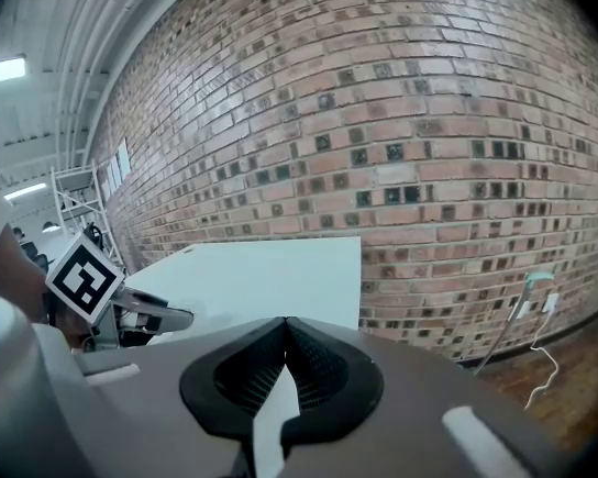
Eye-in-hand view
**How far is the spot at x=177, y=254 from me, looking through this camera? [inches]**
~25.4 in.

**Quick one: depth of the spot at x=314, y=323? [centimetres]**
~9.1 cm.

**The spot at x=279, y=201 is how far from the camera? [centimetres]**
~55.3 cm.

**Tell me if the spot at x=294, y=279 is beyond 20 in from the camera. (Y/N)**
N.

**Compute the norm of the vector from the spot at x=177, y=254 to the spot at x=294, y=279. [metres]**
~0.630 m.

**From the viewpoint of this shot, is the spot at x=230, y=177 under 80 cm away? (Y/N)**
Y.

